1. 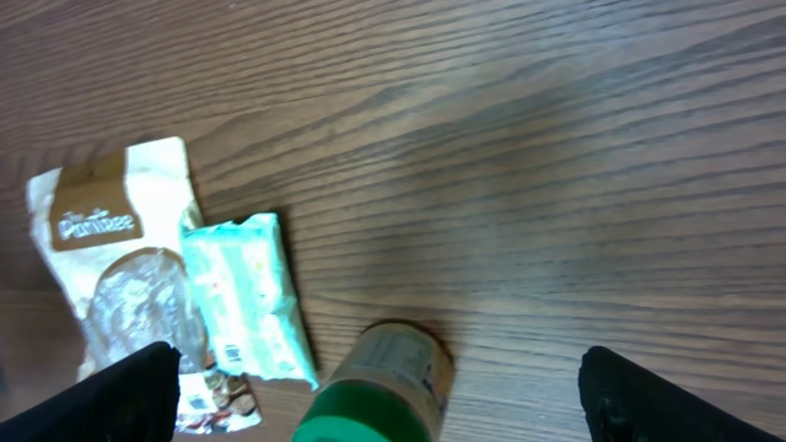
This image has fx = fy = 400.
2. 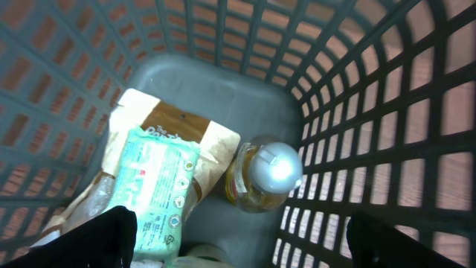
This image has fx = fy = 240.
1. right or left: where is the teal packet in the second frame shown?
left
